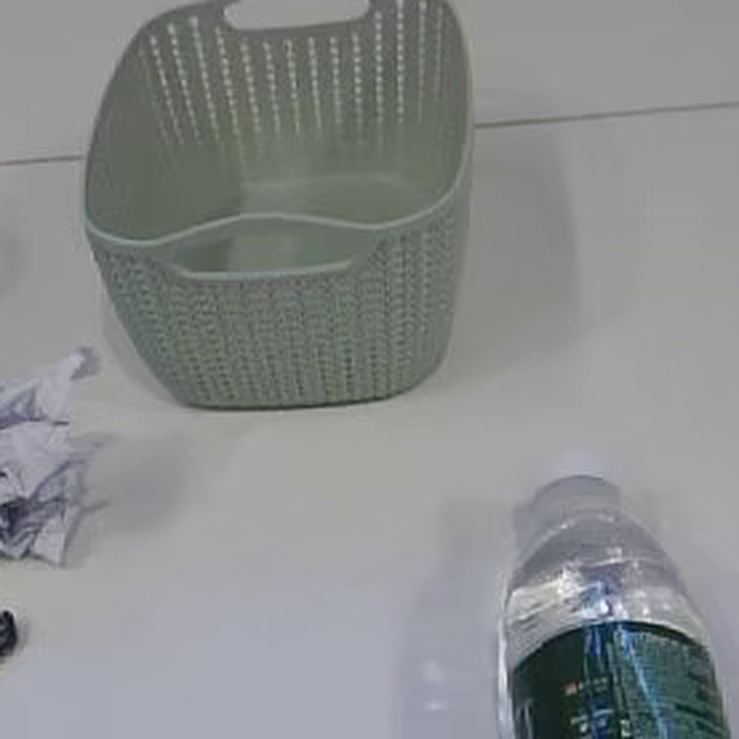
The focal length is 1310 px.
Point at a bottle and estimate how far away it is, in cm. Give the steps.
Position in the image: (606, 654)
Edge pixels: (513, 724), (713, 676)
Size in pixels = √((713 - 513)² + (724 - 676)²) = 206 px
Real size ≈ 5.7 cm
Depth = focal length × real size / size in pixels = 1310 × 5.7 / 206 = 36.2 cm
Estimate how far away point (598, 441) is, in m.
0.515
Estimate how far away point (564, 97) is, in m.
0.697
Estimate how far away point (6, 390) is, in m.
0.492
